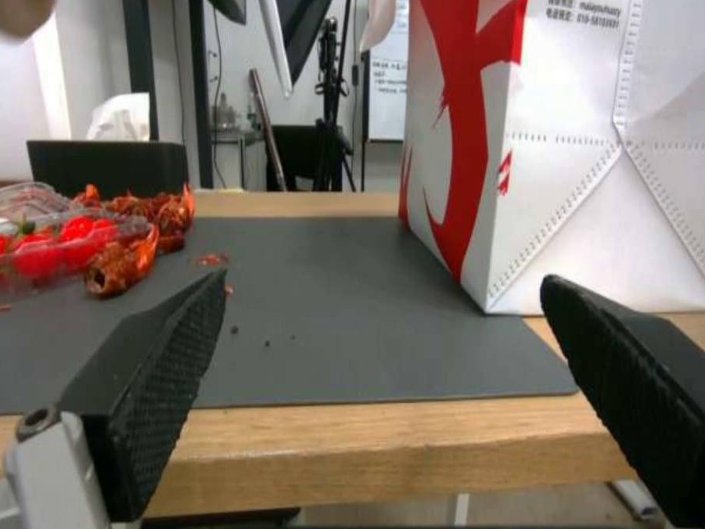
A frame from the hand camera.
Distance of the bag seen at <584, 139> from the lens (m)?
0.262m.
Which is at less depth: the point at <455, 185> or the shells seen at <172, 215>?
The point at <455, 185>.
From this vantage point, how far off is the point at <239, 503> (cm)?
16.5cm.
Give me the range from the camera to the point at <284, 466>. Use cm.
16.3cm.
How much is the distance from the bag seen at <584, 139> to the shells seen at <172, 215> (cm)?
41.4cm.
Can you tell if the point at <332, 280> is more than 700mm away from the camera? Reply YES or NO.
NO.
